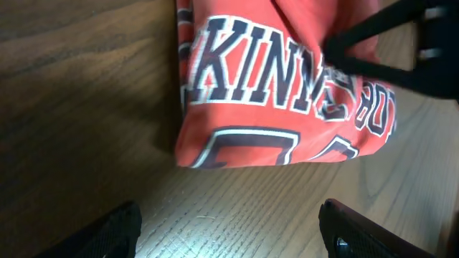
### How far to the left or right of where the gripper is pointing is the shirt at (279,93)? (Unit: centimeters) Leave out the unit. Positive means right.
2.8

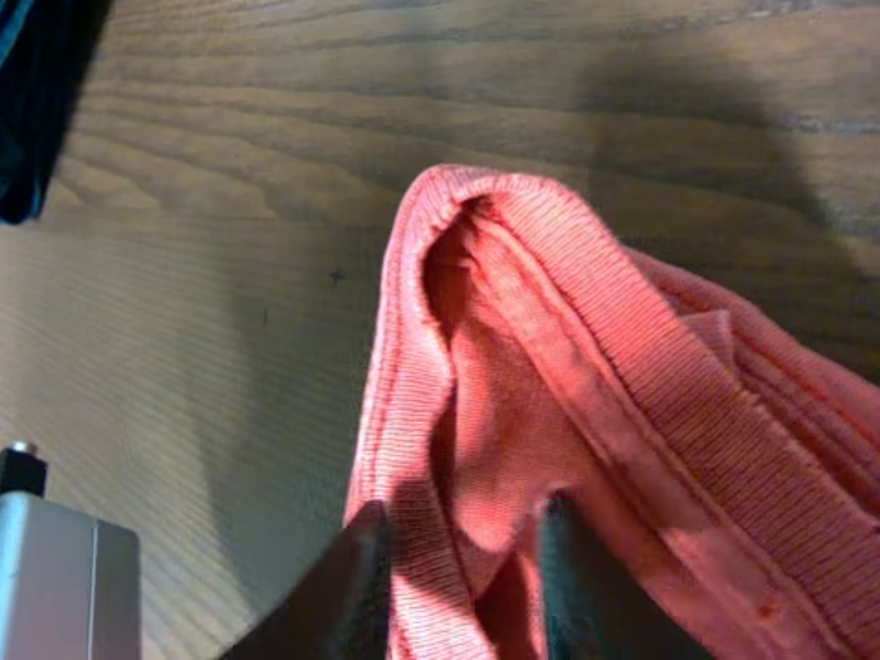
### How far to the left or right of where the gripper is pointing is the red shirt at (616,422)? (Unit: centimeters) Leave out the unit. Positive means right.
2.4

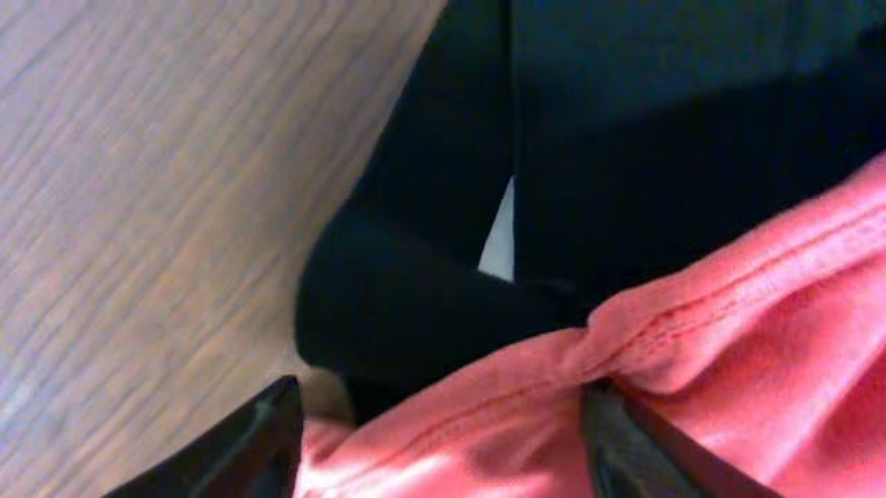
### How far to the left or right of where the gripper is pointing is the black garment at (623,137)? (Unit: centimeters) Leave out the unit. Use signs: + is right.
4.6

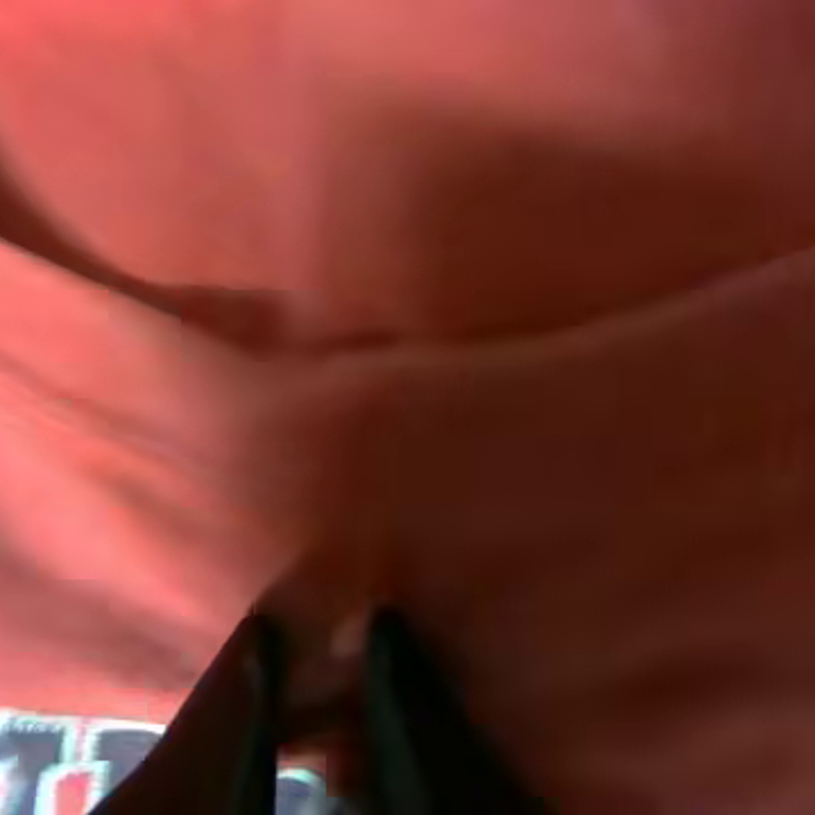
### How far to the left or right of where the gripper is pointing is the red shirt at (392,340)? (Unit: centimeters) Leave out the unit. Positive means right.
1.1

